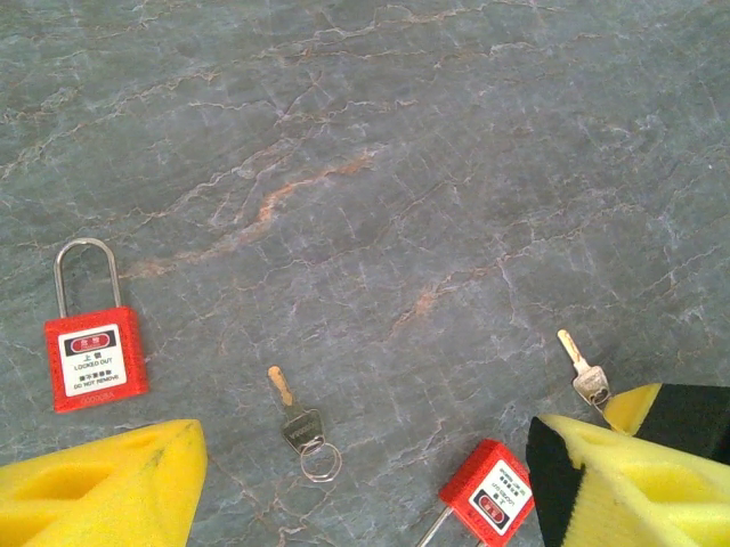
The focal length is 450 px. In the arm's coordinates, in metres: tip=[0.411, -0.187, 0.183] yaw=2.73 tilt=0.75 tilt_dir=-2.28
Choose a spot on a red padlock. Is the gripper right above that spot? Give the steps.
Red padlock: pixel (95, 347)
Spot straight below the gripper: (291, 410)
Gap right in the image ~ -0.099 m
Gap up in the image ~ 0.032 m
Image right, in the arm's axes = (cos(yaw), sin(yaw)) = (cos(2.73), sin(2.73)) = (-0.916, 0.400)
Image up, in the arm's axes = (-sin(yaw), cos(yaw)) = (-0.400, -0.916)
Move = gap right * image right + gap up * image up = -0.099 * (-0.916, 0.400) + 0.032 * (-0.400, -0.916) = (0.078, -0.069) m
New position = tip + move = (0.411, -0.187) + (0.078, -0.069) = (0.489, -0.256) m
Distance to move = sqrt(0.078**2 + (-0.069)**2) = 0.104 m
Lined up (within 0.02 m)? 0.104 >= 0.02, so no
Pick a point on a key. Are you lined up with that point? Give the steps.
Key: pixel (591, 382)
Spot straight below the gripper: (291, 410)
Gap right in the image ~ 0.196 m
Gap up in the image ~ 0.015 m
Image right, in the arm's axes = (cos(yaw), sin(yaw)) = (cos(2.73), sin(2.73)) = (-0.916, 0.400)
Image up, in the arm's axes = (-sin(yaw), cos(yaw)) = (-0.400, -0.916)
Move = gap right * image right + gap up * image up = 0.196 * (-0.916, 0.400) + 0.015 * (-0.400, -0.916) = (-0.186, 0.065) m
New position = tip + move = (0.411, -0.187) + (-0.186, 0.065) = (0.225, -0.122) m
Distance to move = sqrt((-0.186)**2 + 0.065**2) = 0.197 m
Lined up (within 0.02 m)? 0.197 >= 0.02, so no
